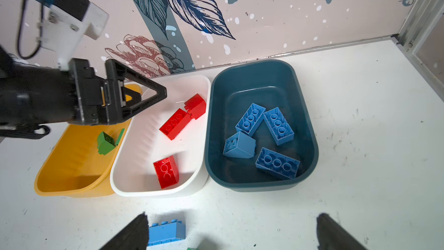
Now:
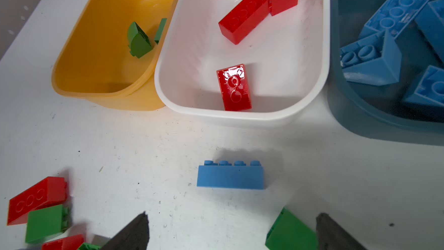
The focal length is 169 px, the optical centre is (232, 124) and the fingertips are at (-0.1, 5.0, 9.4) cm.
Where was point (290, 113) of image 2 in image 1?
[187, 184]
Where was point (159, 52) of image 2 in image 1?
[116, 155]
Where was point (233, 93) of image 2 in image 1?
[165, 175]
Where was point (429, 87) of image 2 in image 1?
[262, 159]
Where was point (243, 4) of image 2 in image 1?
[174, 116]
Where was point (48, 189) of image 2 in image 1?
out of view
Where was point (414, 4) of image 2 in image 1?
[258, 113]
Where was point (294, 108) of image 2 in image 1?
[190, 180]
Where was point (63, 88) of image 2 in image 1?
[43, 190]
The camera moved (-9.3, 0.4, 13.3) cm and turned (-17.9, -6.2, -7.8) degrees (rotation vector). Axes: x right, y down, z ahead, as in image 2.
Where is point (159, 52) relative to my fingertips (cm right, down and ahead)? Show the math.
Match in image 1: (116, 155)
Lens distortion: small, but non-square pixels can throw off triangulation
Depth by eye ≈ 18.3 cm
Right of the camera ≈ -7.9 cm
Down from the camera ≈ -7.4 cm
From the fingertips = (right, down, depth) - fingertips = (-7.9, -7.4, 18.3) - (-0.1, 5.0, 9.4) = (-7.8, -12.4, 8.9) cm
Between the fingers? no
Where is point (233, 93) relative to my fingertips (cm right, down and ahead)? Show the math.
Match in image 1: (165, 175)
Lens distortion: small
With the camera's turn undone = (165, 175) rotated by (17.9, 6.2, 7.8) degrees = (185, 112)
Shift in x = 185 - 233 = -48 px
Pixels from centre = 185 - 232 = -47 px
Depth = (focal length * move right - pixels from centre * move ahead) / shift = (169 * (-9.3) - (-47) * 13.3) / (-48) = (-1571.7 - (-625.1)) / (-48) = -946.6 / (-48) = 19.7 cm
Right of the camera ≈ 0.1 cm
Down from the camera ≈ -3.4 cm
From the fingertips = (right, down, depth) - fingertips = (0.1, -3.4, 19.7) - (-0.1, 5.0, 9.4) = (0.2, -8.4, 10.3) cm
Between the fingers? no
